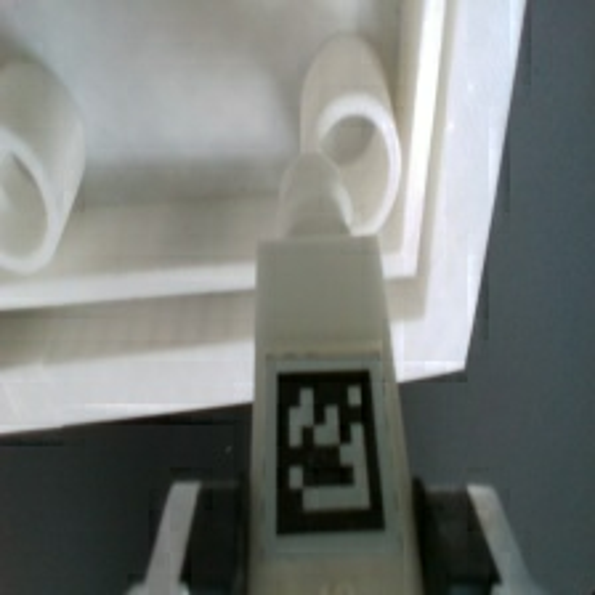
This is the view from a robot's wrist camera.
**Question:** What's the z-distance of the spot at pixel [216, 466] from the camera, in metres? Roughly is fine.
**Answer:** 0.25

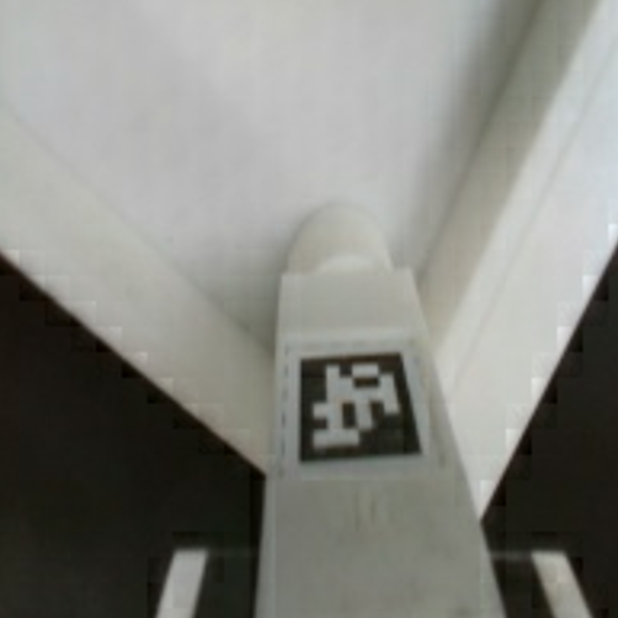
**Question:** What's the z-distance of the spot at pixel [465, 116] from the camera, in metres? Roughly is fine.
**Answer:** 0.14

